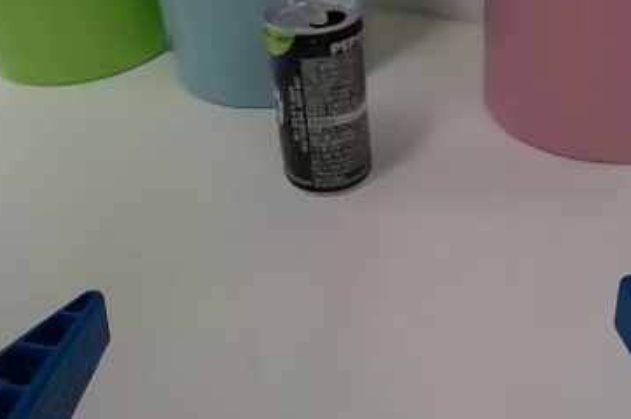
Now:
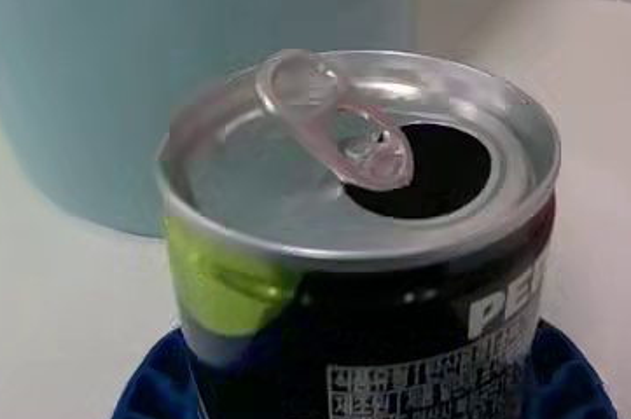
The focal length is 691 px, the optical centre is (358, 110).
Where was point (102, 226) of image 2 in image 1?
[219, 104]
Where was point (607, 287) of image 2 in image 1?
[435, 124]
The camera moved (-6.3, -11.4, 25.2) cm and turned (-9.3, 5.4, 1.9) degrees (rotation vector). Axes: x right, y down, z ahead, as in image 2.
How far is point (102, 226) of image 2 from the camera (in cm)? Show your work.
Match in image 1: (219, 104)
Lens distortion: small
Corrected for the turn = (219, 104) rotated by (9.3, -5.4, -1.9) degrees = (145, -5)
Parallax in y = -5 − 226 = -231 px
Pixels from centre = -5 − 110 = -115 px
Depth = (focal length × move down − pixels from centre × move ahead) ÷ parallax = (691 × (-11.4) − (-115) × 25.2) ÷ (-231) = (-7877.4 − (-2898)) ÷ (-231) = -4979.4 ÷ (-231) = 21.6 cm
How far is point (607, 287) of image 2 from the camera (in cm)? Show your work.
Match in image 1: (435, 124)
Lens distortion: small
Corrected for the turn = (435, 124) rotated by (9.3, -5.4, -1.9) degrees = (368, 10)
Parallax in y = 10 − 287 = -277 px
Pixels from centre = 10 − 110 = -100 px
Depth = (focal length × move down − pixels from centre × move ahead) ÷ parallax = (691 × (-11.4) − (-100) × 25.2) ÷ (-277) = (-7877.4 − (-2520)) ÷ (-277) = -5357.4 ÷ (-277) = 19.3 cm
